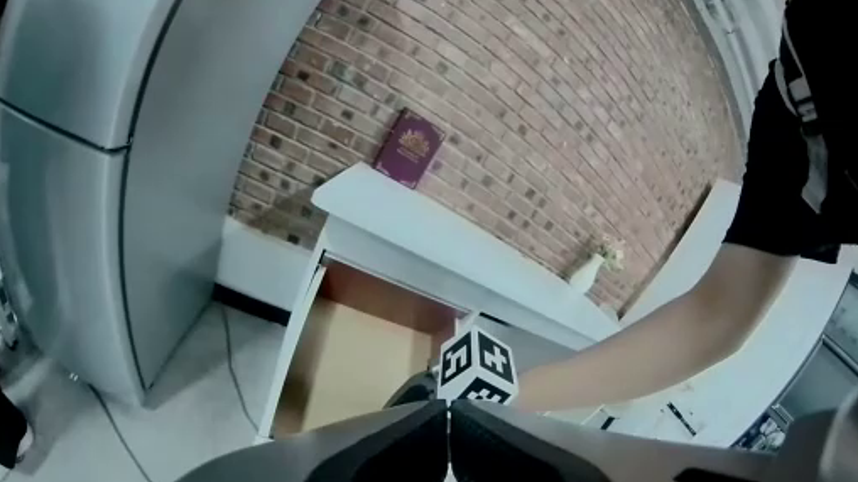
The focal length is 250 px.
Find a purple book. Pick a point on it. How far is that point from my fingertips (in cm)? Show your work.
Where the fingertips would meet: pixel (461, 395), depth ~ 11.0 cm
Purple book: pixel (411, 149), depth ~ 77.0 cm
Ahead = object depth - fingertip depth = 77.0 - 11.0 = 66.0 cm
Right of the fingertips ~ -11.3 cm
Down from the fingertips ~ -46.6 cm
Straight-line distance = sqrt(ahead**2 + right**2 + down**2) = sqrt(66.0**2 + (-11.3)**2 + (-46.6)**2) = 81.6 cm
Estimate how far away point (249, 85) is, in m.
0.446
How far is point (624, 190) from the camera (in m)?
1.079
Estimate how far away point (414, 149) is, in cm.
77.2
